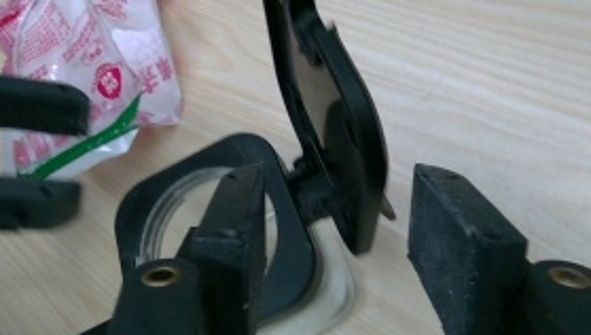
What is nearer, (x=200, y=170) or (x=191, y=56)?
(x=200, y=170)

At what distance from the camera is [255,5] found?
0.32 m

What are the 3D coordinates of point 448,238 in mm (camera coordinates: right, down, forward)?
(27, 13, 82)

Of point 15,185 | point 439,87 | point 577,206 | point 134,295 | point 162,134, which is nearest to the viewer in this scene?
point 134,295

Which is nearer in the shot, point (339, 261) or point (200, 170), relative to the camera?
point (200, 170)

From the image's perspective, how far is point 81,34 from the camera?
1.007ft

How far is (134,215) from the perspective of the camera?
0.606 feet

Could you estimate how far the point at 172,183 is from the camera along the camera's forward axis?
18.6 cm

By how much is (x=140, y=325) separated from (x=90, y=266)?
0.25 metres

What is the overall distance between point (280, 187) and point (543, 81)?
0.16 meters

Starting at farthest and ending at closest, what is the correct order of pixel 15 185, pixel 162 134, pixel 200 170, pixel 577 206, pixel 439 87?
pixel 162 134
pixel 439 87
pixel 577 206
pixel 200 170
pixel 15 185

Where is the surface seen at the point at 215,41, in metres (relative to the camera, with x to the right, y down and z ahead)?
(-0.056, -0.088, 0.322)

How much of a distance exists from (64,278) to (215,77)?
159 millimetres

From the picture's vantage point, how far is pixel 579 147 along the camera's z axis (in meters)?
0.22

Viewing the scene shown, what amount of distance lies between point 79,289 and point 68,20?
179mm

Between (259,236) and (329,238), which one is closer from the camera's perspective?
(259,236)

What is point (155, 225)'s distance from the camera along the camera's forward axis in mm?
184

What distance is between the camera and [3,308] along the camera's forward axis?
290mm

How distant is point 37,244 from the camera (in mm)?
301

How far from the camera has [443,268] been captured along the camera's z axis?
0.273 feet

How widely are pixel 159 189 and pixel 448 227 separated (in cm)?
13.3

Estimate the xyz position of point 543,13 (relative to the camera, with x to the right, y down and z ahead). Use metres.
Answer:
(0.139, -0.086, 0.256)

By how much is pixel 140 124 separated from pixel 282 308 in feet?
0.59
